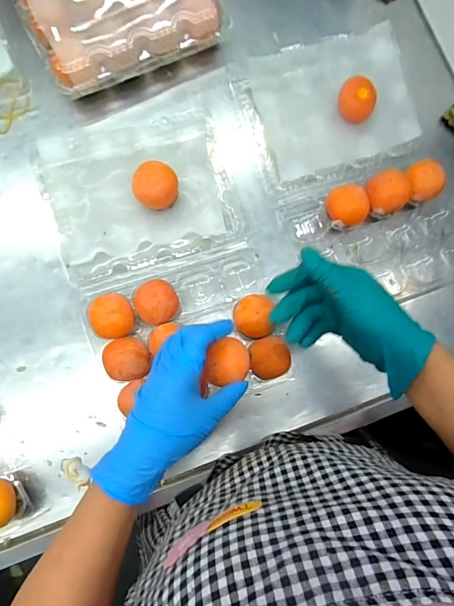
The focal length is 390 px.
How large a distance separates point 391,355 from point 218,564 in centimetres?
21.5

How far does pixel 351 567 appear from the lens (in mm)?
178

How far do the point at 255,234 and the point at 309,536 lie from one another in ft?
1.24

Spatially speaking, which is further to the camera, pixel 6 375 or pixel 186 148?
pixel 186 148

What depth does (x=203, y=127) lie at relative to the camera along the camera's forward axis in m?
0.53

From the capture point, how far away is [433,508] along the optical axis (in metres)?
0.20

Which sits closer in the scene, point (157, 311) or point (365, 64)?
point (157, 311)

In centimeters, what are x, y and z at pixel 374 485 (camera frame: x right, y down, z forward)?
(10.0, 12.5, 23.7)

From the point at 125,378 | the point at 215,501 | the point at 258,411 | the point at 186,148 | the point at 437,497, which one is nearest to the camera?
the point at 437,497

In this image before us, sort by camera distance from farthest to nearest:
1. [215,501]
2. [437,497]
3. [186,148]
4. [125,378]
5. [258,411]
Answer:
1. [186,148]
2. [258,411]
3. [125,378]
4. [215,501]
5. [437,497]

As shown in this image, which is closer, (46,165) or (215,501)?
(215,501)

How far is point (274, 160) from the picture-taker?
0.53 metres

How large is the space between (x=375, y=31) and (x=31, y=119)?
440 mm

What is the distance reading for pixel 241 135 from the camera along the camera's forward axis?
0.54m

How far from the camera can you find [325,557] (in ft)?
0.61

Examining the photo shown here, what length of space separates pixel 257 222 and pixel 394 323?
250 mm

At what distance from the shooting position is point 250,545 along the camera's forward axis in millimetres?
208

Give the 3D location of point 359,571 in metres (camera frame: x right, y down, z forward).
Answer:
(0.069, 0.140, 0.176)

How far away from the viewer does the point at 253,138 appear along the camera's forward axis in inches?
21.07

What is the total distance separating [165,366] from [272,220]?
10.56 inches

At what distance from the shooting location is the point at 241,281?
0.50 meters

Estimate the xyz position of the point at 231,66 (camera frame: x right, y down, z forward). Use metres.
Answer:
(0.010, -0.287, 0.541)

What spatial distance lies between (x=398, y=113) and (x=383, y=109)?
20mm
